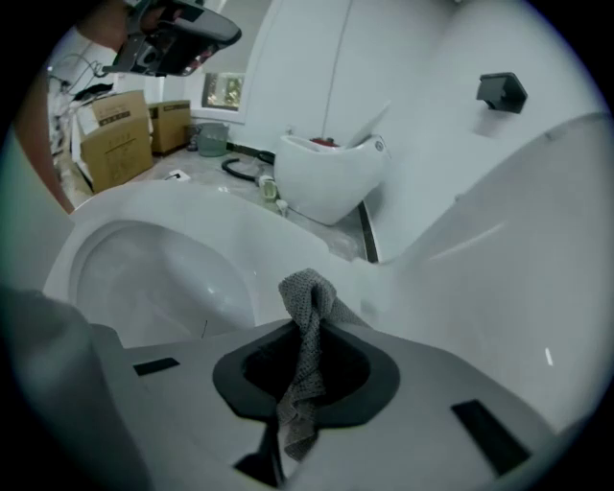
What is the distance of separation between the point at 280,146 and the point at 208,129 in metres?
1.140

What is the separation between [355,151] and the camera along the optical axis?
0.659 meters

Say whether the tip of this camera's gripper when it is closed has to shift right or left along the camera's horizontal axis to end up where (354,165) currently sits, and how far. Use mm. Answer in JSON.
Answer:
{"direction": "right", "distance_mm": 244}

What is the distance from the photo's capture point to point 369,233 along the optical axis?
3.487ft

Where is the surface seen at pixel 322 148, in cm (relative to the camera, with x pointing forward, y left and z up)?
(101.2, -10.0, 77.4)

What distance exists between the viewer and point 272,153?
1.378 meters

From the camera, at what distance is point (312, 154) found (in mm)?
722

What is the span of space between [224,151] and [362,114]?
1579 millimetres

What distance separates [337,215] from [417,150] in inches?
28.74

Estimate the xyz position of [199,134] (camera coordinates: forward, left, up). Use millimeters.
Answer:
(1113, 1200, 1216)

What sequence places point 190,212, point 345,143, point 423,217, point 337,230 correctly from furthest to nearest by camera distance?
point 345,143, point 337,230, point 423,217, point 190,212

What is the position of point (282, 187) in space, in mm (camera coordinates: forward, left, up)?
(965, 192, 415)

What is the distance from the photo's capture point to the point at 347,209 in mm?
929

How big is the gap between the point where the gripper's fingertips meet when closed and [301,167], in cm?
86.3

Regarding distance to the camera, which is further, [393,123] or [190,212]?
[393,123]

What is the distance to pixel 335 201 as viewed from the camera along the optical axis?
34.71 inches

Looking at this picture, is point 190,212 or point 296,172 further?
point 296,172

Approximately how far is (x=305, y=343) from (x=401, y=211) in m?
0.939

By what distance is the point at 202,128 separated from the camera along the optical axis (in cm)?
108.6

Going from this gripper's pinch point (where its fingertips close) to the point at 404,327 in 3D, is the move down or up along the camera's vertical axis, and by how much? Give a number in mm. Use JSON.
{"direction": "down", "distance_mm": 43}

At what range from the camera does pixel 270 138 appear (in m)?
1.443

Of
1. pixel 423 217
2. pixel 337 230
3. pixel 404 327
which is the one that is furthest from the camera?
pixel 337 230

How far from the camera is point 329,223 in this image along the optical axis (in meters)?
1.064

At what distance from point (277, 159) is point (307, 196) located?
1.074 ft

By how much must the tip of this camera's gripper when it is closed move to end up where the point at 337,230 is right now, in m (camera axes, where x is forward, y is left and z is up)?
(0.973, -0.211, 0.176)

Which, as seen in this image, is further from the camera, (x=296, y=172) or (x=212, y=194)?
(x=296, y=172)

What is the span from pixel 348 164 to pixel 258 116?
1444 mm
